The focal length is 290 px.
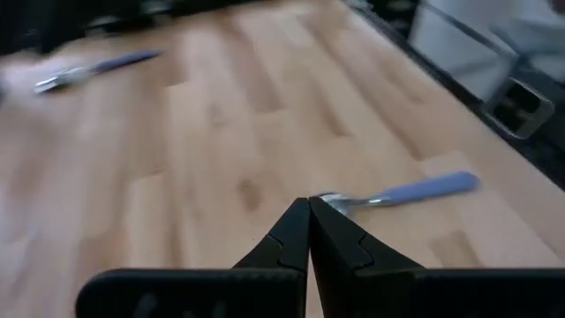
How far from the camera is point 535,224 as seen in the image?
222mm

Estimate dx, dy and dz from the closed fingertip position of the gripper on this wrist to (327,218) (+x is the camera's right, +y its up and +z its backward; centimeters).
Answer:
(0.2, 0.2, 2.5)

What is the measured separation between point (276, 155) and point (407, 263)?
22.8 cm

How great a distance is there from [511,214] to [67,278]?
35.4 cm

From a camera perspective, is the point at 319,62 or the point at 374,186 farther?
the point at 319,62

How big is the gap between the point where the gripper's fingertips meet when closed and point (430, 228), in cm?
16.1

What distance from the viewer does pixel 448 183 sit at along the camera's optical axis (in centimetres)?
24.4

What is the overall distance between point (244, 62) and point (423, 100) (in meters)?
0.231

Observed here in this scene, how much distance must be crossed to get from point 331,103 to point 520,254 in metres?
0.216

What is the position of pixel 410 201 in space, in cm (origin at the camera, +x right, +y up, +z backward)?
(10.6, -3.4, -24.2)

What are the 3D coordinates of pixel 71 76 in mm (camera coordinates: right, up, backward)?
(-296, 119, -394)

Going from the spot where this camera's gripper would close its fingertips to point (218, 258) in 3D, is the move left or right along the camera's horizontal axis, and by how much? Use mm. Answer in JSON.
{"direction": "left", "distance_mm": 61}

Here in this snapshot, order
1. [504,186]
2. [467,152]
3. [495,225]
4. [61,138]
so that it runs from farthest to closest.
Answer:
[61,138], [467,152], [504,186], [495,225]

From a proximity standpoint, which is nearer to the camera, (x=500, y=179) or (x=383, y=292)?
(x=383, y=292)

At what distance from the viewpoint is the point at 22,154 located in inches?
12.05

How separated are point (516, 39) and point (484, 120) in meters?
0.156

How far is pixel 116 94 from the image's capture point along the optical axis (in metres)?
0.363

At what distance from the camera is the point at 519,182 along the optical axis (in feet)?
0.810

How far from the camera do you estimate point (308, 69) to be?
371 millimetres

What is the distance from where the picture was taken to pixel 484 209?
0.233 metres

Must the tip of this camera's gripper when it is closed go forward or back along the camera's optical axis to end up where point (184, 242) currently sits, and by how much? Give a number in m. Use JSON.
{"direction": "forward", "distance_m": 0.122}

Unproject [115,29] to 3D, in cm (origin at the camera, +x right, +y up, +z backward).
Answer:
(-28.0, 21.8, -46.8)

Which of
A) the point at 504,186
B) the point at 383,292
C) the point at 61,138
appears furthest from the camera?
the point at 61,138

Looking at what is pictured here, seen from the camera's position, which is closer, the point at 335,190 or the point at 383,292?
the point at 383,292

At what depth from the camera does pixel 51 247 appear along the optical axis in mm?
235

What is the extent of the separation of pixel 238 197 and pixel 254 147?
5.9cm

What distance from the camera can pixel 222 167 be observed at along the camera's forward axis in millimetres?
278
